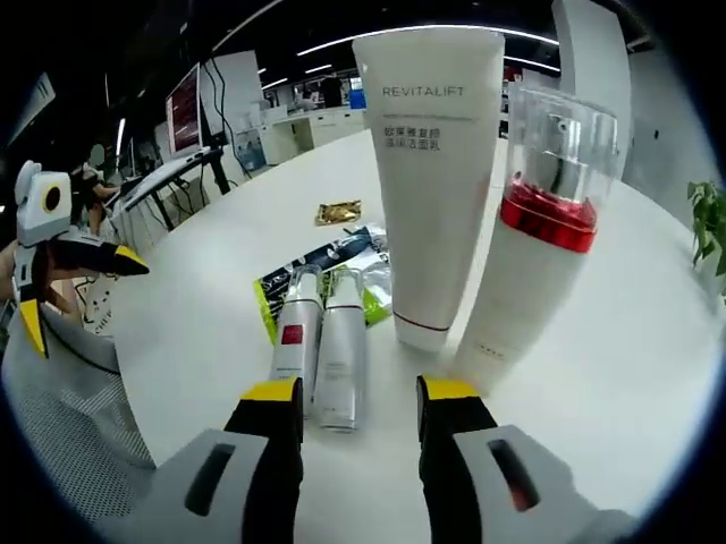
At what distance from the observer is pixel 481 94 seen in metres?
0.058

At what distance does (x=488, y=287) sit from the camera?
0.091m

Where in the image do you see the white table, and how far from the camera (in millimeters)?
(193, 317), 220 millimeters

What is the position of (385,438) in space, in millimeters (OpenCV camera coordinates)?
(16, 104, 124)

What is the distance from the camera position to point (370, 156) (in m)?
0.562

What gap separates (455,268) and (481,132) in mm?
64

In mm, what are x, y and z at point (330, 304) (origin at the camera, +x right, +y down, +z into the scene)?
(-21, 23, 172)

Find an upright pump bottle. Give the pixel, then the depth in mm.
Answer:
[537, 255], 64 mm

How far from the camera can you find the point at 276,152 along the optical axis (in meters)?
3.191

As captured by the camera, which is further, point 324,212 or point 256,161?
point 256,161

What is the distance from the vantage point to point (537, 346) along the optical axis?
0.490 ft

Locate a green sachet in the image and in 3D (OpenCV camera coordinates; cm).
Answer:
(264, 308), at (-9.2, 3.5, 21.8)

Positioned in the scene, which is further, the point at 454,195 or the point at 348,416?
the point at 348,416

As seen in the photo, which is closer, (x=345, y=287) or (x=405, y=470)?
(x=405, y=470)

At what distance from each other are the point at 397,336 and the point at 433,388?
85 mm

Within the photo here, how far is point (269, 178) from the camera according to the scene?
1.800ft

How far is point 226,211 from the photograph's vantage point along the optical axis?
0.432m

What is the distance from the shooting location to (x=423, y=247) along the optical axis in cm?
11.1

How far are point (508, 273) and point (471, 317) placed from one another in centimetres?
4.1

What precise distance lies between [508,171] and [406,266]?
0.232 feet

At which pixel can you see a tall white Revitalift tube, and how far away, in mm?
(436, 170), 85 mm
